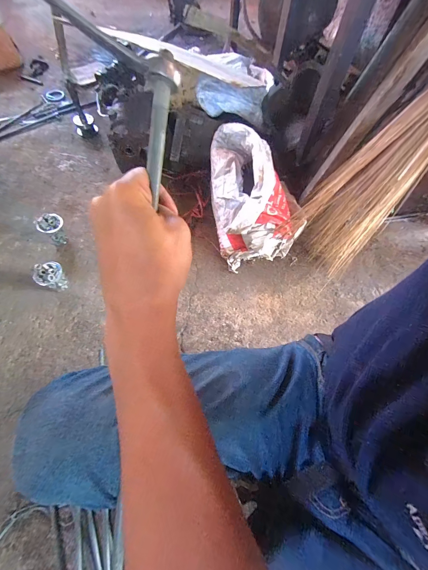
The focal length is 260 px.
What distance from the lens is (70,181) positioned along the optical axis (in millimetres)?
999

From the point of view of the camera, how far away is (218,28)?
160.9 centimetres

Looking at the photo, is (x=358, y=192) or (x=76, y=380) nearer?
(x=76, y=380)

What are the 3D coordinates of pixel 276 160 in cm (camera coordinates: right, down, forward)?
(25.6, -51.3, 105.4)

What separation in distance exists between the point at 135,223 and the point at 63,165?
43.76 inches

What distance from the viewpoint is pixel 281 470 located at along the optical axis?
31.3cm

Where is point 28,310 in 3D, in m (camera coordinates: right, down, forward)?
(-0.557, 0.076, 0.769)

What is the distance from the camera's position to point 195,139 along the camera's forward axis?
2.976 feet

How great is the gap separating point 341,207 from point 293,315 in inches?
14.68

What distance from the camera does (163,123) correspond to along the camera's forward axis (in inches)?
7.80

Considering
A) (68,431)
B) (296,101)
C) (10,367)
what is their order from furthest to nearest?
(296,101), (10,367), (68,431)

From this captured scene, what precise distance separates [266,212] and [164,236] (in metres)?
0.619

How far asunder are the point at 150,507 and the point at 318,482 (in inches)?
10.56

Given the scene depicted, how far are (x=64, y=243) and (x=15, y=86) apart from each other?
1065 mm

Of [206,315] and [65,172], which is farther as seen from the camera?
[65,172]

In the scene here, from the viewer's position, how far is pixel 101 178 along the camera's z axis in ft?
3.357

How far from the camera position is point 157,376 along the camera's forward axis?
141 mm

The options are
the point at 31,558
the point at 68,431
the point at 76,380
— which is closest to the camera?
the point at 68,431

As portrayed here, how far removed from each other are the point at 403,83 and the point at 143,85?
40.51 inches

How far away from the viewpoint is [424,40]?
56.4 cm

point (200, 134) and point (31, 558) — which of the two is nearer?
point (31, 558)

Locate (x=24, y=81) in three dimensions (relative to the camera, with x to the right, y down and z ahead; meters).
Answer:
(-0.953, -1.024, 1.295)

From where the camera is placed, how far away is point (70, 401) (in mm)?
236
